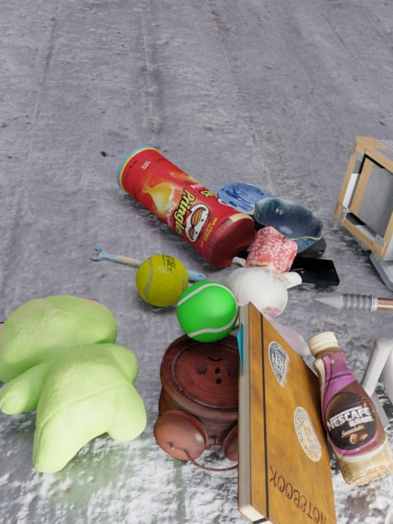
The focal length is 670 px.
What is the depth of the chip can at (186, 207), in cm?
97.3
